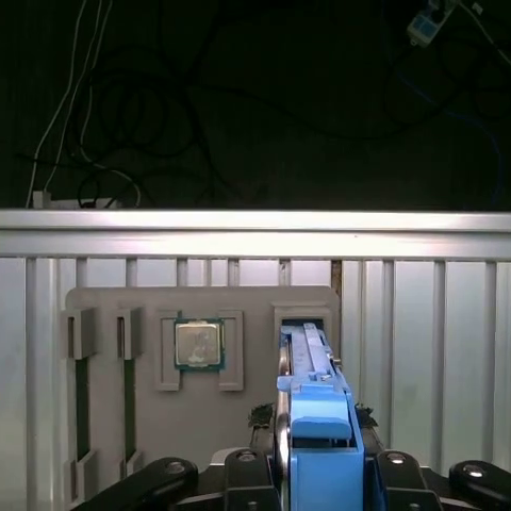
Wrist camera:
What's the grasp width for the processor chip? 3.5 cm
